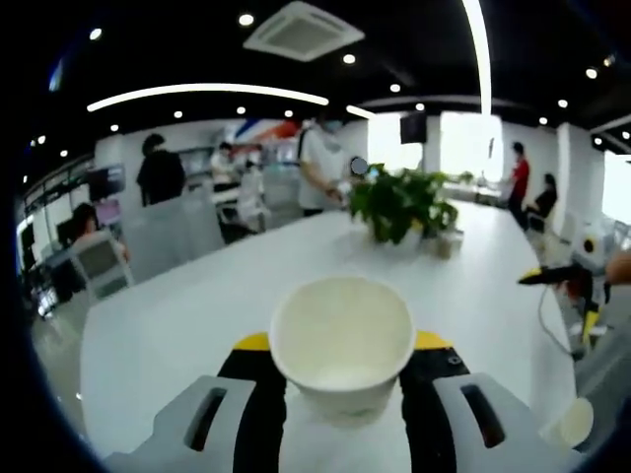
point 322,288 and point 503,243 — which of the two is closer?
point 322,288

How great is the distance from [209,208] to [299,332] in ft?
2.875

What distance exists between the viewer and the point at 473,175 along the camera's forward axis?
3310mm

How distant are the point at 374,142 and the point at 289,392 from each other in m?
6.163

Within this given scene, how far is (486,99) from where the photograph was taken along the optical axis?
242.6cm

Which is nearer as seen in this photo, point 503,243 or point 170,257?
point 170,257

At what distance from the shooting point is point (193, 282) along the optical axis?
0.550m

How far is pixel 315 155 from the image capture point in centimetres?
128.0

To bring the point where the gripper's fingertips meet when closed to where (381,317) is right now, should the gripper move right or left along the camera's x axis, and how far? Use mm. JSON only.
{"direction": "right", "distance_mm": 24}

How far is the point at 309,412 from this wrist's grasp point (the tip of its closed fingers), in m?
0.220

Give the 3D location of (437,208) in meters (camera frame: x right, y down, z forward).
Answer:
(0.318, -0.109, 0.613)

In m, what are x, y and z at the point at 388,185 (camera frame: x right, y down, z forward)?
(0.145, -0.160, 0.567)

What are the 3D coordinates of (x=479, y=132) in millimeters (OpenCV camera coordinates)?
(3368, -2608, 3628)

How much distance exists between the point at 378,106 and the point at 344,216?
5.271 m

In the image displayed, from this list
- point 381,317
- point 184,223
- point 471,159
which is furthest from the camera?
point 471,159

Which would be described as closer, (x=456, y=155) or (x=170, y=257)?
(x=170, y=257)

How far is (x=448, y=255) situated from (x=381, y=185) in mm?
336

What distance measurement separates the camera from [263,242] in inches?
33.53

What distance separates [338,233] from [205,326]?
67.1 centimetres

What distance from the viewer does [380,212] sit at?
632 mm

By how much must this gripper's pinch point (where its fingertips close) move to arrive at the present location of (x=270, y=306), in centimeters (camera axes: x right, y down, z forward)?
(-15.4, 10.1, 33.7)

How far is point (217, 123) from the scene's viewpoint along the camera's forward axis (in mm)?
3731

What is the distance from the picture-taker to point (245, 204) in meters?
2.326

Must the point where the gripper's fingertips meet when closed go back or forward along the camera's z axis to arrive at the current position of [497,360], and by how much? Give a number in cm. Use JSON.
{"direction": "forward", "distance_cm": 13.3}

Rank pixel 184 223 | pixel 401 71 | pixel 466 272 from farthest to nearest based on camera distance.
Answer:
pixel 401 71, pixel 184 223, pixel 466 272

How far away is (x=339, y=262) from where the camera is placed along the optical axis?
667mm

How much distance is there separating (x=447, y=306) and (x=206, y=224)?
35.64 inches
